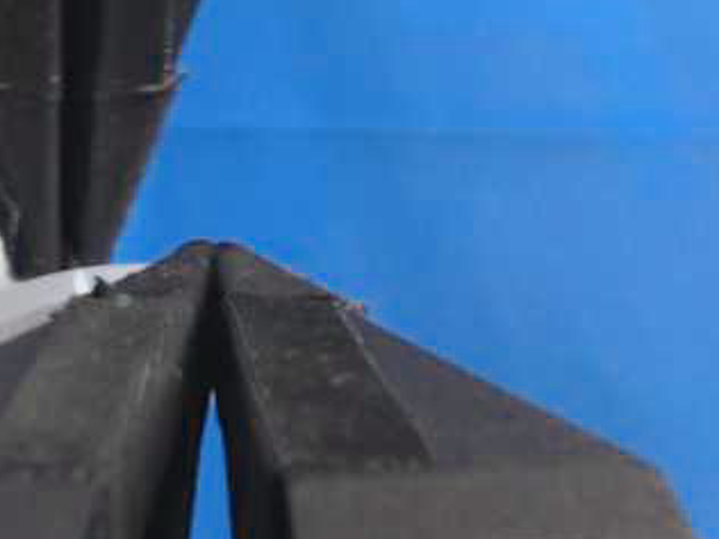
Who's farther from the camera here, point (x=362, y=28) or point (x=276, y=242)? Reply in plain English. point (x=362, y=28)
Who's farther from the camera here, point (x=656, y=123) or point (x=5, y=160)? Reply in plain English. point (x=656, y=123)
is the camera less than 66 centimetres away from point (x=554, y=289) yep
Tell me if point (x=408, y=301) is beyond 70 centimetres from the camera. nope
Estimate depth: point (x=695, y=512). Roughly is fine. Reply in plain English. About 29 centimetres.
